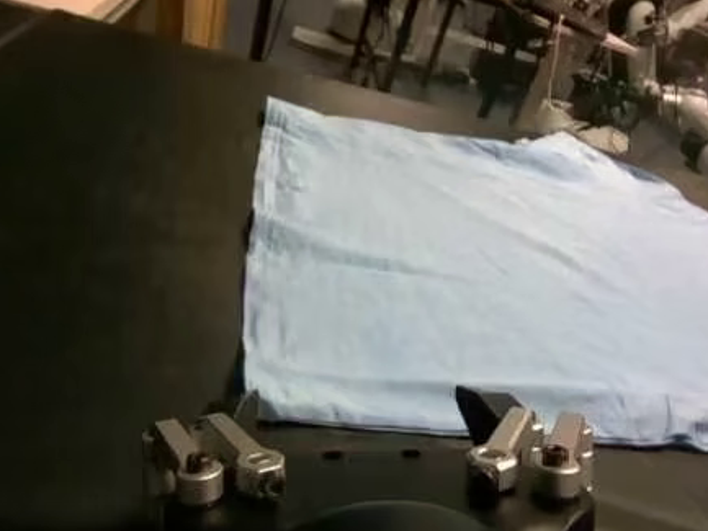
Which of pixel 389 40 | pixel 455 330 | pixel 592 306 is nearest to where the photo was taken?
pixel 455 330

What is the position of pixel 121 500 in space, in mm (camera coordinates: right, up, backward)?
(-95, -96, -215)

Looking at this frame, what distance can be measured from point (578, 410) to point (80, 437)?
0.276m

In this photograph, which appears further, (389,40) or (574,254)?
(389,40)

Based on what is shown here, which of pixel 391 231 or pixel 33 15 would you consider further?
pixel 33 15

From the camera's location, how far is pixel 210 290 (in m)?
0.324

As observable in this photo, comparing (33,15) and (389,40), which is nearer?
(33,15)

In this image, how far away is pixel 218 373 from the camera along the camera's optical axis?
0.278 meters

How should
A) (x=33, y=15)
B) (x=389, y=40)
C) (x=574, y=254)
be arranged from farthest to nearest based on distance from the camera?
1. (x=389, y=40)
2. (x=33, y=15)
3. (x=574, y=254)

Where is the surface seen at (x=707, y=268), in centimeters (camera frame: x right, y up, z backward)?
(35.6, -0.3, -54.8)

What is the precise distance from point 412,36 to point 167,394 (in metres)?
3.928

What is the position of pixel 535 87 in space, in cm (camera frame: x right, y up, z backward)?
(60.5, 59.5, -181.7)

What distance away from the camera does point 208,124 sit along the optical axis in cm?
49.0

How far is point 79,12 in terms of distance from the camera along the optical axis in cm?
65.3

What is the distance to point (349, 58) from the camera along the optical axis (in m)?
3.541

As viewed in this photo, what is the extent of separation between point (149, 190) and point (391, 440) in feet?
0.813

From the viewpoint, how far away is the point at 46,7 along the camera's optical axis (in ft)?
2.074

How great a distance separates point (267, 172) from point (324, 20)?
13.420 ft

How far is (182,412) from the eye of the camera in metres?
0.254

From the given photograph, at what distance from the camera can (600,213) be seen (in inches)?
22.93

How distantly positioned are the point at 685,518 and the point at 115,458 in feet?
0.975

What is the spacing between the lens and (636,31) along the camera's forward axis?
2.500 m

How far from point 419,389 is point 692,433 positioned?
182 millimetres
